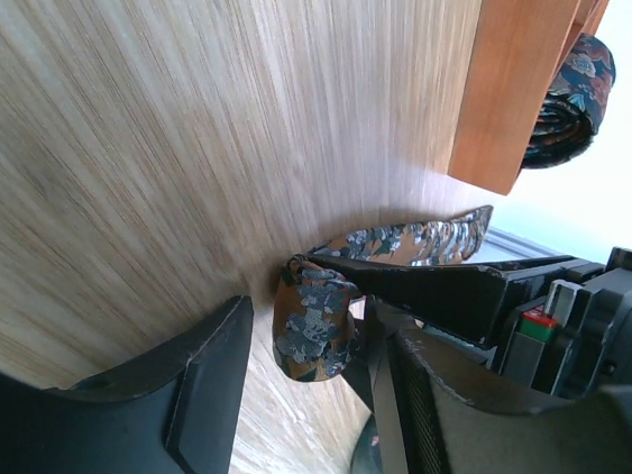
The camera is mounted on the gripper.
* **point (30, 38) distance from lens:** 7 centimetres
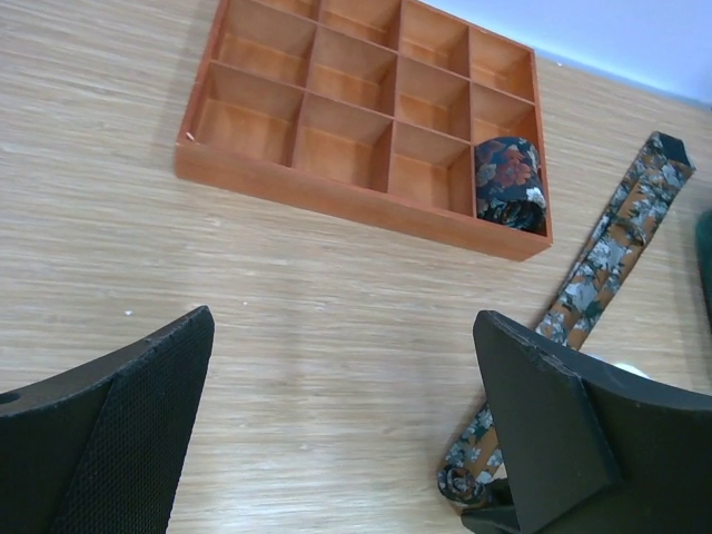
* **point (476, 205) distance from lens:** 40 centimetres
